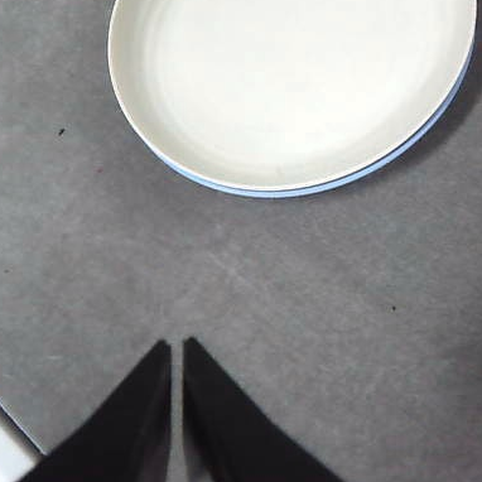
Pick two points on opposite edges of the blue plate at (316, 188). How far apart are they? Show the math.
True size ≈ 20.2 cm
Edge pixels: (107, 59), (471, 59)
Size in pixels = 471 - 107 = 364 px
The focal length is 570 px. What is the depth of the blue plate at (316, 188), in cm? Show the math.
Distance = focal length * true size / size in pixels = 570 * 20.2 / 364 = 31.6 cm
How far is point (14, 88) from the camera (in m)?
0.403
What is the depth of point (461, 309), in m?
0.278
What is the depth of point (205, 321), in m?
0.314
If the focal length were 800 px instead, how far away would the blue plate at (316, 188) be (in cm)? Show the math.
Distance = focal length * true size / size in pixels = 800 * 20.2 / 364 = 44.4 cm
